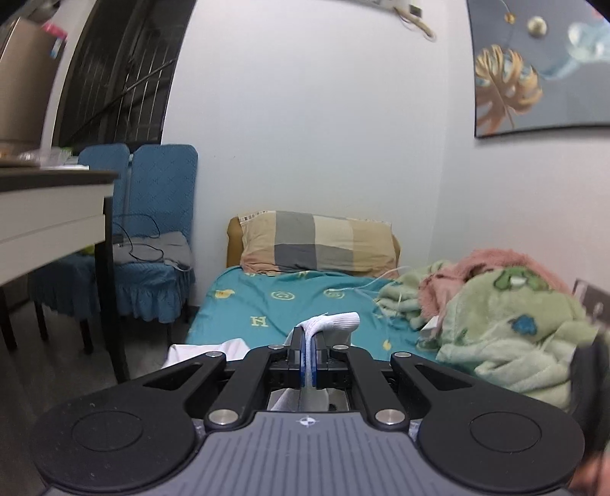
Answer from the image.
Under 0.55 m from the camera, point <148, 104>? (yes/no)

No

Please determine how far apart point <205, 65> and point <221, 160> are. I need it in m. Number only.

0.538

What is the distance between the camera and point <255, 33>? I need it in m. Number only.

1.085

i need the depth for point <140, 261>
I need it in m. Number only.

0.973

